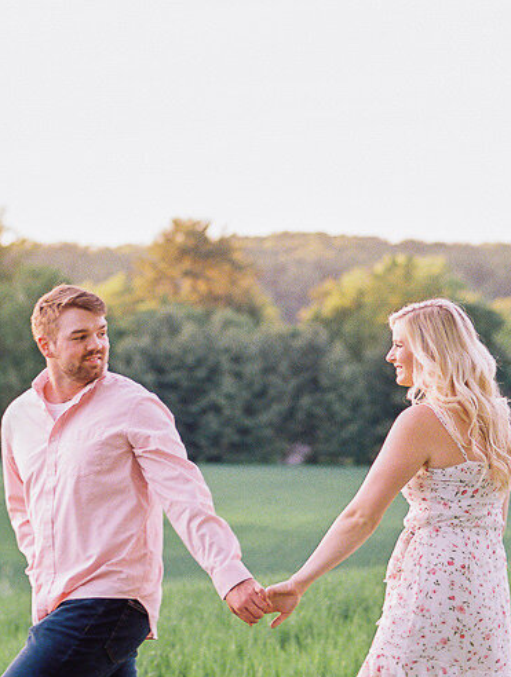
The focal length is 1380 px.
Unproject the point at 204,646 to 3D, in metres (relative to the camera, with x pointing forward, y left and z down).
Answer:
(9.46, 0.35, 2.13)

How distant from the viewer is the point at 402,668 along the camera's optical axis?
4704mm

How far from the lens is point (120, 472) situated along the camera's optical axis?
492cm

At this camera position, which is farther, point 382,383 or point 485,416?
point 382,383

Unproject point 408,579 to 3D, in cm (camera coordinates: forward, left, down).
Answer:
(480, -54, 85)

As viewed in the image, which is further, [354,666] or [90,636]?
[354,666]

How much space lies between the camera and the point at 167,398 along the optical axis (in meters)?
63.4

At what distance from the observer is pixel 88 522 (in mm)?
4873

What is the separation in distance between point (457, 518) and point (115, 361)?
6023 cm

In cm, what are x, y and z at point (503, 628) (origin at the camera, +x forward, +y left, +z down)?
(482, -88, 103)

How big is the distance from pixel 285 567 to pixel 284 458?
105 ft

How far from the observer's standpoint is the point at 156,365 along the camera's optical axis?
64532 mm

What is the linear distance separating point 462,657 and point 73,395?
1.69 meters

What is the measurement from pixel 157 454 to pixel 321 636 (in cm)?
514

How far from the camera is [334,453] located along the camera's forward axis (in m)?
66.3

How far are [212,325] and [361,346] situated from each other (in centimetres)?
1211

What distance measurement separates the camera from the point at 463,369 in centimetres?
469

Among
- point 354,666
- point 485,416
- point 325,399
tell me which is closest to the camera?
point 485,416

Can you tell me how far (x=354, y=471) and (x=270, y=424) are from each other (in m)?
7.77

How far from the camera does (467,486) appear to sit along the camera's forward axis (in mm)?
4794

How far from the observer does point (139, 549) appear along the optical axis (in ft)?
16.0

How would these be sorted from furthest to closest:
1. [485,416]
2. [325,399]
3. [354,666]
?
[325,399] → [354,666] → [485,416]

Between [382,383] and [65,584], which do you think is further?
[382,383]
